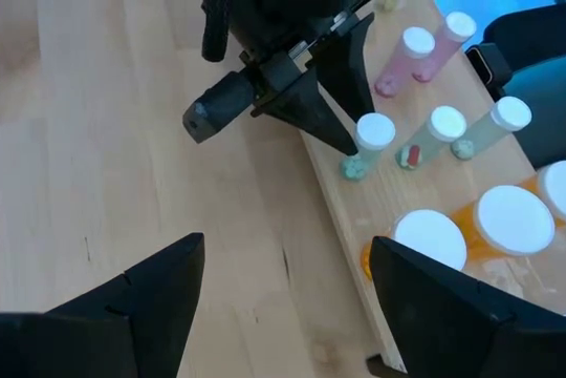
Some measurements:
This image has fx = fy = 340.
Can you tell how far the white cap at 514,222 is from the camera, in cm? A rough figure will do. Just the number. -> 21
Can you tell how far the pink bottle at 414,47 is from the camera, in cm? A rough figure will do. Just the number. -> 27
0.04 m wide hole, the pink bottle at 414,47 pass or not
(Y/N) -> Y
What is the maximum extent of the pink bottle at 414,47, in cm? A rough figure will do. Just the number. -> 6
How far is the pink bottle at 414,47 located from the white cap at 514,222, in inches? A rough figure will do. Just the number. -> 6
